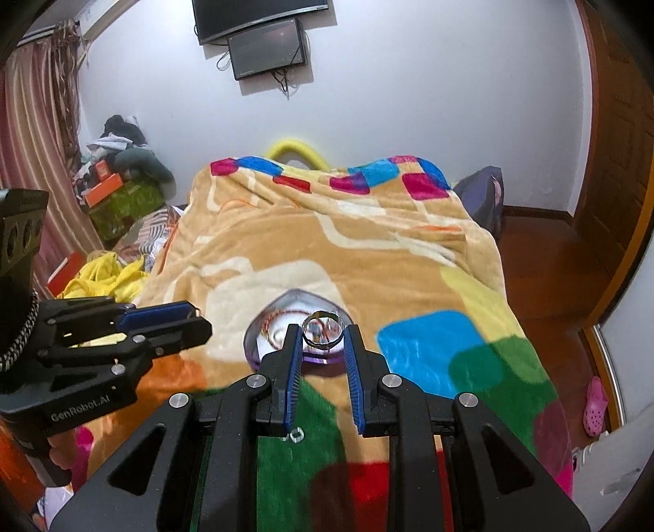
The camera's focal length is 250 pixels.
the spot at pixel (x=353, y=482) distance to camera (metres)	0.13
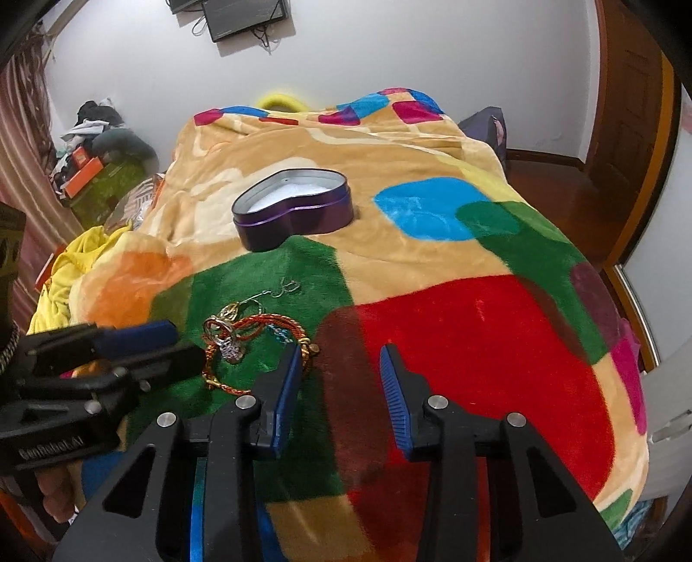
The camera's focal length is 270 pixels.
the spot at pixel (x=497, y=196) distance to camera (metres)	0.22
